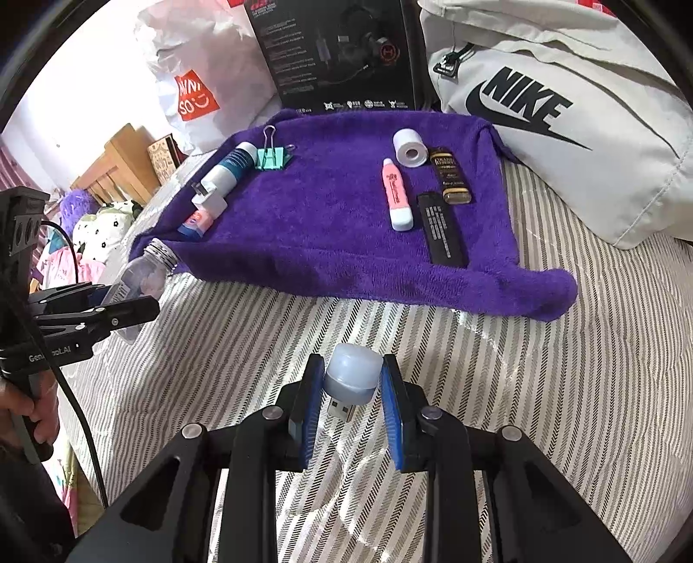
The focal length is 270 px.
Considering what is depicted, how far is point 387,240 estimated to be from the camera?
0.631 ft

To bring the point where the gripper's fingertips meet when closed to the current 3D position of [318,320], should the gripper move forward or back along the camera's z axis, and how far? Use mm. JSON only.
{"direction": "forward", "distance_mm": 48}

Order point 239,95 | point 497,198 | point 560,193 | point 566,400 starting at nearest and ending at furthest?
point 566,400 → point 497,198 → point 560,193 → point 239,95

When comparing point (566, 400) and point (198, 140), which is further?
point (198, 140)

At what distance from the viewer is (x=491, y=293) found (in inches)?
4.95

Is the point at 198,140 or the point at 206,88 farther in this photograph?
the point at 198,140

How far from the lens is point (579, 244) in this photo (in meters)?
0.162

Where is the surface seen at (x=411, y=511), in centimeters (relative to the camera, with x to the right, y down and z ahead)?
(3.2, 11.7, 10.6)

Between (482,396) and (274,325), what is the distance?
143 millimetres

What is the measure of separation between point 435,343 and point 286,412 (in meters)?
0.104

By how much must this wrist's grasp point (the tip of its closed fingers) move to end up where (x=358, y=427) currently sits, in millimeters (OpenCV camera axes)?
(2, 39, 8)

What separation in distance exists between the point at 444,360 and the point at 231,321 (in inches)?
6.10

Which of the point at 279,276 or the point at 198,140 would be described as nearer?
the point at 279,276

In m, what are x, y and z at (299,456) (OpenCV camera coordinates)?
(-0.014, 0.044, 0.062)

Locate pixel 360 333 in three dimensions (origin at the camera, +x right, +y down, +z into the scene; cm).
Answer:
(0.5, 2.4, 16.6)

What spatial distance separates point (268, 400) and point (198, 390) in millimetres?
63

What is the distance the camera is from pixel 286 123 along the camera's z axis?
11.03 inches

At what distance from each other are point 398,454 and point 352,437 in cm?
7.8

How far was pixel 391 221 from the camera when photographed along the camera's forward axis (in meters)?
0.191

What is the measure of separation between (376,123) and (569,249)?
23.1cm

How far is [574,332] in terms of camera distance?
132 mm

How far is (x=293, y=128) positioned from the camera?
28.2cm

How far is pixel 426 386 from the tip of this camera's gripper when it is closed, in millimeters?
46

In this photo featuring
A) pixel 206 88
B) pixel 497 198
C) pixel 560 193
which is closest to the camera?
pixel 497 198

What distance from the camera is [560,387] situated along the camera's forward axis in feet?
0.390

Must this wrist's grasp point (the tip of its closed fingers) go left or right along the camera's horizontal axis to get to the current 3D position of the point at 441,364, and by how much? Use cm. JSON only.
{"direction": "right", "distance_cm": 5.1}

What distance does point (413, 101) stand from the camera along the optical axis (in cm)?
28.4
